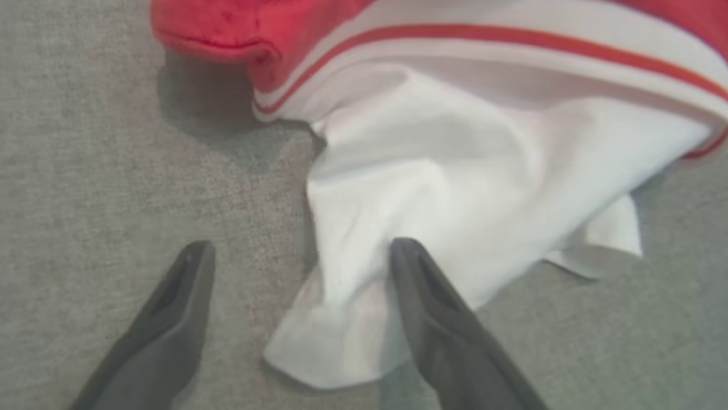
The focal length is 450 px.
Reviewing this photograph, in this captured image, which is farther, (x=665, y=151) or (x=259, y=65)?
(x=665, y=151)

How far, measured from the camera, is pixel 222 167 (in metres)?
0.107

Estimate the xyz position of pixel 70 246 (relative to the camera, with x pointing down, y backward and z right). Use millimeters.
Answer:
(9, -87, -61)

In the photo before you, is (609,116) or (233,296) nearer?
(233,296)

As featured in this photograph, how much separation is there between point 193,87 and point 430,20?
62 millimetres

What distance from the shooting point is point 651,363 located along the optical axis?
13.4 centimetres

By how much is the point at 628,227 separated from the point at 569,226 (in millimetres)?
21

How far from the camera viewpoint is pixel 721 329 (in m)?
0.150

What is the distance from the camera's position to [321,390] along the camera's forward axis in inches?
3.80

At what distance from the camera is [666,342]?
139 mm

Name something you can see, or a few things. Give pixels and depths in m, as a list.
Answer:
- white cloth sleeve [476, 172]: 0.117 m

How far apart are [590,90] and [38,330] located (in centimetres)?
13.6

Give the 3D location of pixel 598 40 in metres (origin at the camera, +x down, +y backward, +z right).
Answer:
(-0.039, -0.114, 0.056)

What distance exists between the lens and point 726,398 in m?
0.142

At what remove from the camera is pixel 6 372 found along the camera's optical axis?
7.5cm

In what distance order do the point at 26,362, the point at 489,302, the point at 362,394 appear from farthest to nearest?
the point at 489,302, the point at 362,394, the point at 26,362

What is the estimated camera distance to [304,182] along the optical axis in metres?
0.114

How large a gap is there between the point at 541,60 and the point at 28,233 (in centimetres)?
12.2
